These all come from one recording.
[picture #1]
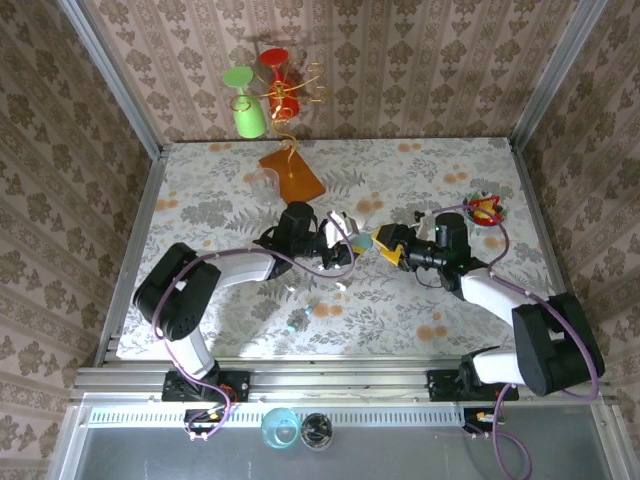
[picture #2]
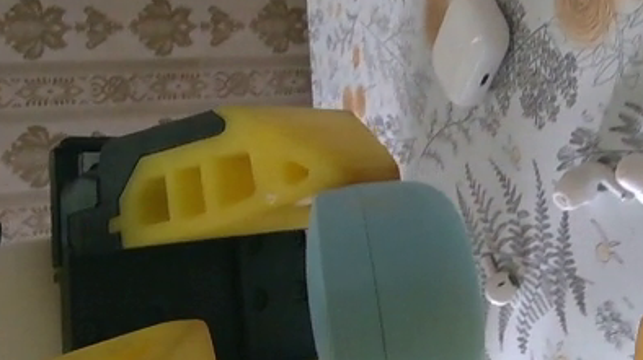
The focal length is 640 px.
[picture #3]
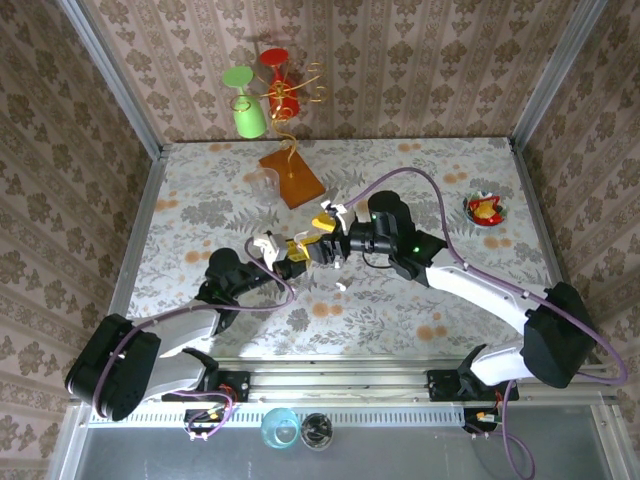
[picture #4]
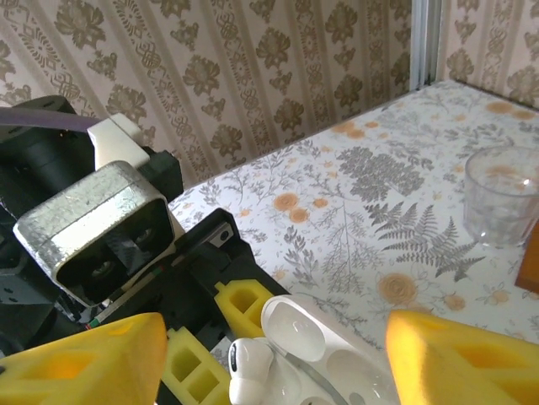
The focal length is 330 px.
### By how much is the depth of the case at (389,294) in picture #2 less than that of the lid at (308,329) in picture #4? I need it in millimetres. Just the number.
22

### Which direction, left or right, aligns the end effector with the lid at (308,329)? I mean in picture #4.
right

